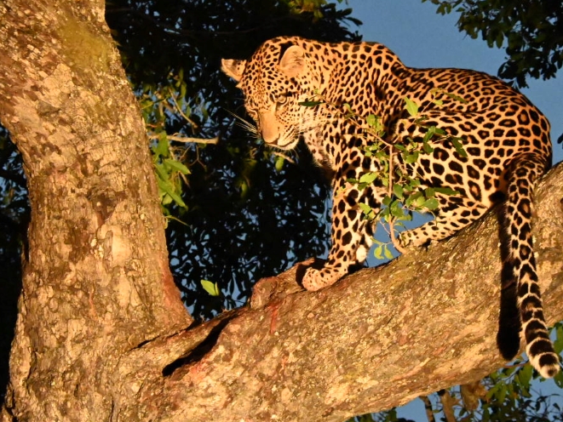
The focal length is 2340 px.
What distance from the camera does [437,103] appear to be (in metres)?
11.2

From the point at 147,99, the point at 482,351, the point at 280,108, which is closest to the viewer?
the point at 482,351

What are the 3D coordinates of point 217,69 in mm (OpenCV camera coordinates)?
(-498, -1105, 18240)

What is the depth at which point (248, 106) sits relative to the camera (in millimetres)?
14761

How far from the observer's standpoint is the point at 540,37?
15633 mm

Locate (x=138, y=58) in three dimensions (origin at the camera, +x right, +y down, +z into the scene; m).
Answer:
(-1.09, -1.17, 17.88)

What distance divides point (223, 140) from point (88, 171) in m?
4.79

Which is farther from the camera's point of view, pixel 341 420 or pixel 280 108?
pixel 280 108

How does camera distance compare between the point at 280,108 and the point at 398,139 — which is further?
the point at 280,108

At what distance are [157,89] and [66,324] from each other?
7175 mm

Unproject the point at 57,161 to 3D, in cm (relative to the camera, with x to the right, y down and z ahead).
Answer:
(-109, -24, 1144)

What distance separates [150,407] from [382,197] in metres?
1.55

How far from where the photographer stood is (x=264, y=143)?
15.2m

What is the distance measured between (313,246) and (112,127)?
7.00 meters

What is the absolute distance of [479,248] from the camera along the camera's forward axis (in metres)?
10.2

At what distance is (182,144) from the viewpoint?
18042mm

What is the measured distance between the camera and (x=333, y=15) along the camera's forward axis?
1837 cm

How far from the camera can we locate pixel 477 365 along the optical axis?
10.5m

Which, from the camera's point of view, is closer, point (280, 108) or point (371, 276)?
point (371, 276)

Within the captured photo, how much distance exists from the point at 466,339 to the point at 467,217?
1467 millimetres

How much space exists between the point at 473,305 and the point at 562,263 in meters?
0.43

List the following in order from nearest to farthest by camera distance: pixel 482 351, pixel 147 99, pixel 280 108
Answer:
pixel 482 351 < pixel 280 108 < pixel 147 99

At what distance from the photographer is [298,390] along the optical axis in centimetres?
1050
